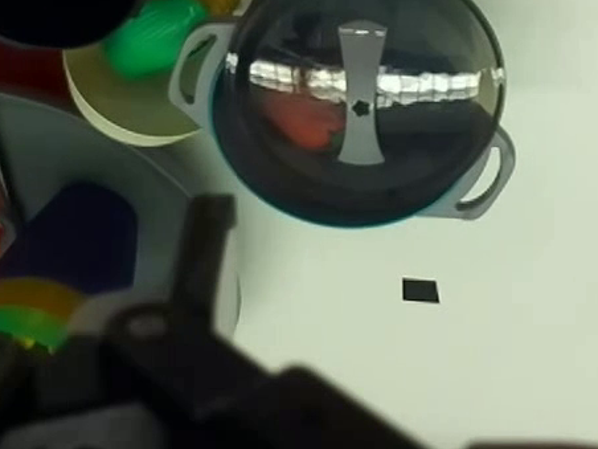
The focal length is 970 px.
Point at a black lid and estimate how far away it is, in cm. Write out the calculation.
Position in the image: (300, 154)
Endpoints: (246, 10), (476, 170)
Size in the image = √((476 − 246)² + (170 − 10)²) = 280 px
True size ≈ 11.6 cm
Distance from the camera = focal length × true size / size in the image = 970 × 11.6 / 280 = 40.2 cm
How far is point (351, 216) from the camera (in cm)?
43.8
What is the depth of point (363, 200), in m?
0.429
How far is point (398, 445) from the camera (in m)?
0.089
